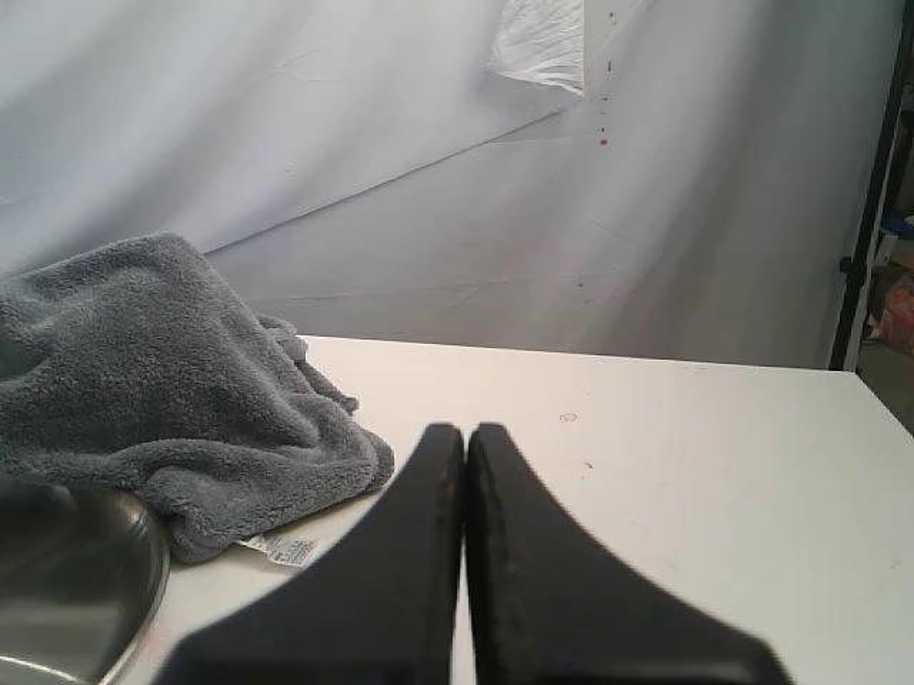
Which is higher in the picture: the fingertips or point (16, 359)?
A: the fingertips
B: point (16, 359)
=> B
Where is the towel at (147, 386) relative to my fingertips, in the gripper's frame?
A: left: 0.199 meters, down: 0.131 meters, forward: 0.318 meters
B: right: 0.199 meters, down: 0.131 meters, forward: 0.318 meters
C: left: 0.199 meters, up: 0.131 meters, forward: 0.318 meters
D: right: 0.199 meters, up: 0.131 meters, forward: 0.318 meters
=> A
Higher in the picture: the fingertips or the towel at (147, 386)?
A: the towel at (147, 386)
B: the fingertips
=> A
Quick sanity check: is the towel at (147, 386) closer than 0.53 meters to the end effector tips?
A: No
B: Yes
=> B
